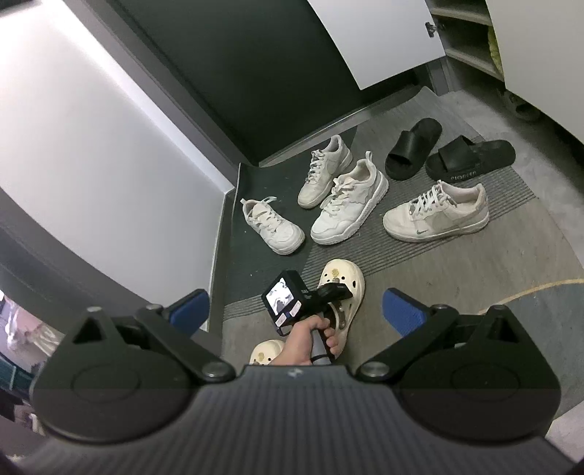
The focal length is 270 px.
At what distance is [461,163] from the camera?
63.1 centimetres

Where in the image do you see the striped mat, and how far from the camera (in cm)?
[475, 249], 53.1 cm

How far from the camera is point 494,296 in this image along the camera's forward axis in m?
0.45

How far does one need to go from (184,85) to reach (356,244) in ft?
3.12

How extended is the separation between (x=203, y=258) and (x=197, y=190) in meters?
0.29

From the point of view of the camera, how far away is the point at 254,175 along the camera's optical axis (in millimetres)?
1197

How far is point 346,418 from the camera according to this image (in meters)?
0.04

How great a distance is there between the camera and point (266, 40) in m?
0.90

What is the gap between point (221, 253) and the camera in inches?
38.43

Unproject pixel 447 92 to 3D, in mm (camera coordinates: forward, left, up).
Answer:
(890, -612, 551)

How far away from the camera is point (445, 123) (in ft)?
2.62

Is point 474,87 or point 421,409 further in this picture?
point 474,87

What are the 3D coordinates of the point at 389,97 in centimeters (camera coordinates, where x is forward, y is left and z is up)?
(107.7, -41.4, 58.8)

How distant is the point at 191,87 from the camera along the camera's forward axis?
100.9 cm

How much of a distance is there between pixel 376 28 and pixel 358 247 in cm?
74.3

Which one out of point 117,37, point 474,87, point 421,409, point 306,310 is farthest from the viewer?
point 474,87

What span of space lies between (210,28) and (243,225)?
83.6 centimetres

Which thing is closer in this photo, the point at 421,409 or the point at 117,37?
the point at 421,409

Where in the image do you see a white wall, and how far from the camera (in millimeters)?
(91, 146), 601 millimeters
